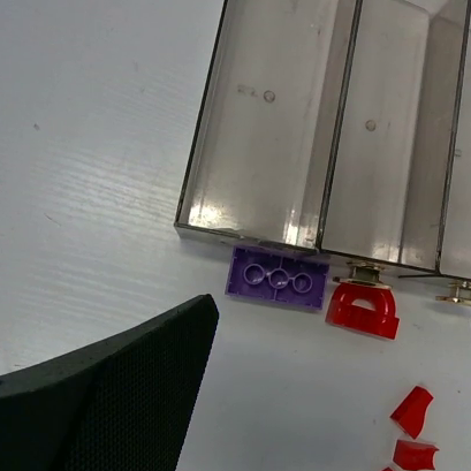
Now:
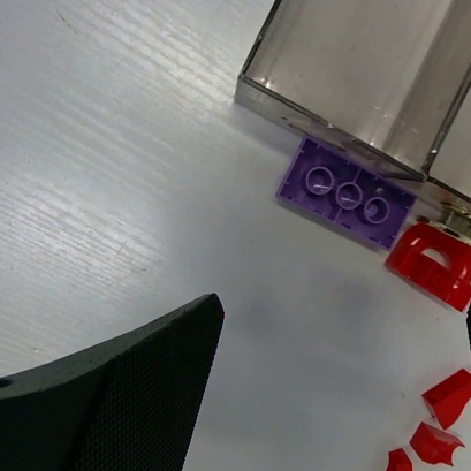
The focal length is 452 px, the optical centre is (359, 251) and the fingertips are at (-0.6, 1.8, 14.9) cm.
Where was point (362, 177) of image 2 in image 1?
[285, 263]
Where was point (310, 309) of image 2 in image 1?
[276, 371]
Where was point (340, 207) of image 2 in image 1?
[275, 289]
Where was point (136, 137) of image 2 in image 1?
[117, 282]
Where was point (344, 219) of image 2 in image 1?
[281, 296]
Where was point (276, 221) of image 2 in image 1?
[232, 312]
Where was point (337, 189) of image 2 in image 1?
[269, 276]
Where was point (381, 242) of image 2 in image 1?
[313, 304]
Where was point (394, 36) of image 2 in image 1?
[281, 160]
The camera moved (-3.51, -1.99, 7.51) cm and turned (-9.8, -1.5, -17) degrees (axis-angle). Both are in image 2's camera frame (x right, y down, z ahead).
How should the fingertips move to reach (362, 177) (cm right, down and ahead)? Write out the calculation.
In image 1: (285, 263)
Lens distortion: small
Corrected for the turn = (285, 263) rotated by (9.8, 1.5, 17) degrees = (307, 166)
Parallax in x = 307 - 362 = -55 px
Pixels from centre = 307 - 359 = -52 px
Depth = (focal length × move right - pixels from centre × move ahead) / parallax = (452 × (-3.51) - (-52) × 7.51) / (-55) = (-1586.52 - (-390.52)) / (-55) = -1196 / (-55) = 21.7 cm
Right of the camera = (x - centre x) × depth / focal length = (362 - 359) × 21.7 / 452 = 0.1 cm
Down from the camera = (y - centre y) × depth / focal length = (177 - 251) × 21.7 / 452 = -3.6 cm
From the fingertips = (right, down, depth) - fingertips = (0.1, -3.6, 21.7) - (-0.6, 1.8, 14.9) = (0.7, -5.4, 6.8) cm
Between the fingers? no
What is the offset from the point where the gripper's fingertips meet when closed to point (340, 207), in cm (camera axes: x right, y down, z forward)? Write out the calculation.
In image 1: (275, 289)
Lens distortion: small
Corrected for the turn = (275, 289) rotated by (9.8, 1.5, 17) degrees = (291, 188)
Parallax in x = 291 - 340 = -49 px
Pixels from centre = 291 - 359 = -68 px
Depth = (focal length × move right - pixels from centre × move ahead) / parallax = (452 × (-3.51) - (-68) × 7.51) / (-49) = (-1586.52 - (-510.68)) / (-49) = -1075.84 / (-49) = 22.0 cm
Right of the camera = (x - centre x) × depth / focal length = (340 - 359) × 22.0 / 452 = -0.9 cm
Down from the camera = (y - centre y) × depth / focal length = (207 - 251) × 22.0 / 452 = -2.1 cm
From the fingertips = (right, down, depth) - fingertips = (-0.9, -2.1, 22.0) - (-0.6, 1.8, 14.9) = (-0.3, -3.9, 7.1) cm
Between the fingers? no
